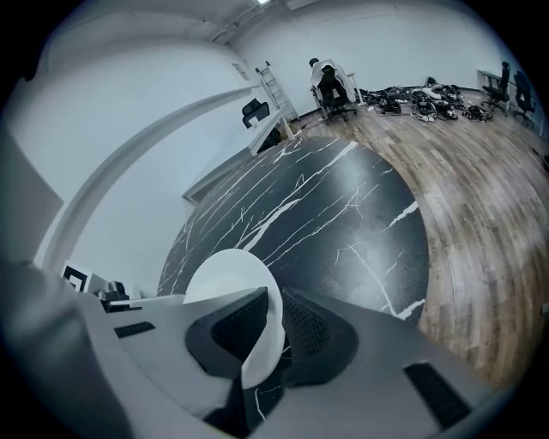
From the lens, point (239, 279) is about 135 mm away.
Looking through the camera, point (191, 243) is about 389 mm away.
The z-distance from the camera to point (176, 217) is 1096 mm.
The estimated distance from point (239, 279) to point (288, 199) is 169 mm.
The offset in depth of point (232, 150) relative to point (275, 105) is -2027 mm.
